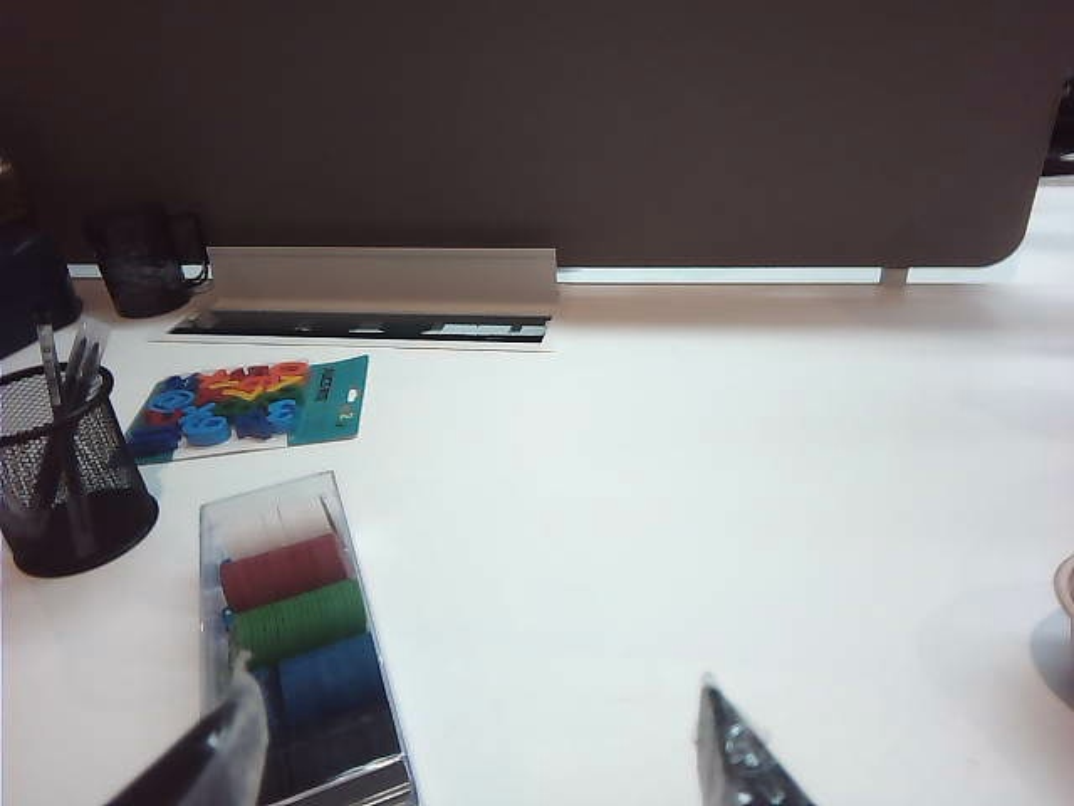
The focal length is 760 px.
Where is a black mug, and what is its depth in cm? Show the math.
Position in the image: (131, 239)
Edge pixels: (137, 207), (163, 311)
Size in pixels = √((163 − 137)² + (311 − 207)²) = 107 px
Real size ≈ 10.5 cm
Depth = focal length × real size ÷ size in pixels = 760 × 10.5 ÷ 107 = 74.6 cm
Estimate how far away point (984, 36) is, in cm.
60.6
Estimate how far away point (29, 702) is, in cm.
37.2
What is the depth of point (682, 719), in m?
0.34
